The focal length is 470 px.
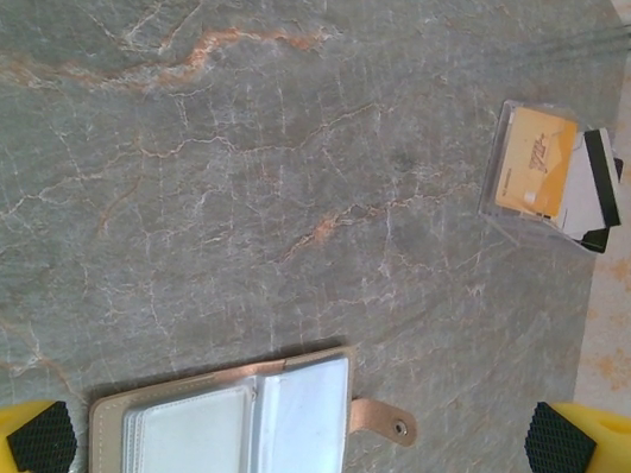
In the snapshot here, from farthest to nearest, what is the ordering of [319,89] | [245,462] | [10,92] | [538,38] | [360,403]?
[538,38], [360,403], [319,89], [245,462], [10,92]

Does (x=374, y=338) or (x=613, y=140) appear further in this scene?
(x=613, y=140)

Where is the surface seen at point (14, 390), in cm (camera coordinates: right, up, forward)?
(-10.8, -5.5, 16.0)

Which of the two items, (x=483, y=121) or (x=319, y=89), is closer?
(x=319, y=89)

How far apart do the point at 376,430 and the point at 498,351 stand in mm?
212

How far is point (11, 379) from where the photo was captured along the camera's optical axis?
15.9 centimetres

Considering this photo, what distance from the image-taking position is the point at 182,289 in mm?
205

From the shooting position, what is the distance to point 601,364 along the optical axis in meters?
0.682

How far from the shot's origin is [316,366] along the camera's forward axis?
25.7 cm

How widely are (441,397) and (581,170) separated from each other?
0.234 metres

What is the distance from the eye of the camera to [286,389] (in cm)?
24.2

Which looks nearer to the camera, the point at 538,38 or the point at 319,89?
the point at 319,89

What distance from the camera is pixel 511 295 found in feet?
1.536

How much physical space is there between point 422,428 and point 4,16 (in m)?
0.365

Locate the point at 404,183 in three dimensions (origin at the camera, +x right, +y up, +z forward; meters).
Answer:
(0.060, 0.035, 0.319)

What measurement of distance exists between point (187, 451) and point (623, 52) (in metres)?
0.748

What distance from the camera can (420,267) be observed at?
1.124 ft

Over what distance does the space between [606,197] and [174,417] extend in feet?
1.326

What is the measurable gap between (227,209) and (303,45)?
0.316 feet

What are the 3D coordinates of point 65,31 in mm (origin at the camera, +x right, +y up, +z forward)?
(-89, 73, 163)

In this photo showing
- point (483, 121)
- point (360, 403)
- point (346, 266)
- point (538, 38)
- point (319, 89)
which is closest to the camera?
point (319, 89)

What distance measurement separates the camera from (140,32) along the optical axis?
18.2 cm

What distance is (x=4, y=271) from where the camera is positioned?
155 millimetres
